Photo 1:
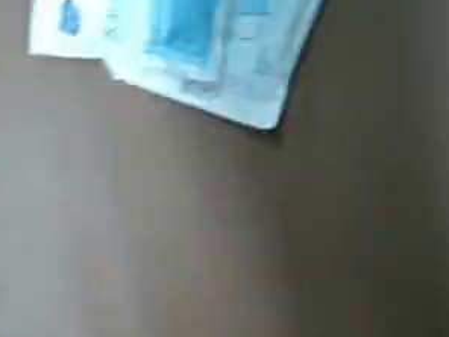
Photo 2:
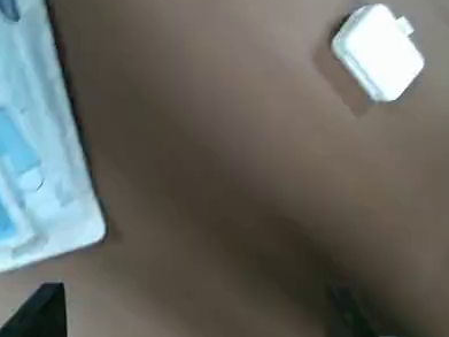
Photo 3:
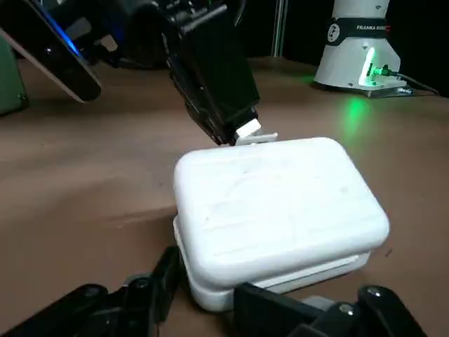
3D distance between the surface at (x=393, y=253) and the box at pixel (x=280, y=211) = 9.9 centimetres.
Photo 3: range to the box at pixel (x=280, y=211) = 13.9 centimetres.
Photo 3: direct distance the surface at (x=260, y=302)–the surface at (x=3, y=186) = 25.3 centimetres.
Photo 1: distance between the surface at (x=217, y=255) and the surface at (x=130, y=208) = 8.9 centimetres.
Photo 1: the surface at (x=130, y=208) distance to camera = 50.0 centimetres.
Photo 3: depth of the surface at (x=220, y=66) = 14.6 centimetres.
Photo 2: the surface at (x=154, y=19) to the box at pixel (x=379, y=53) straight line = 27.1 centimetres.
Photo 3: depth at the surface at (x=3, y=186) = 23.7 centimetres.
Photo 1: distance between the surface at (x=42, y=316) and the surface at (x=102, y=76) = 22.0 centimetres.
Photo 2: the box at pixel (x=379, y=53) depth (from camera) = 52.9 centimetres.
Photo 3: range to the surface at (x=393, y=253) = 18.0 centimetres.
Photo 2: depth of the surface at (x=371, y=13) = 51.9 centimetres.
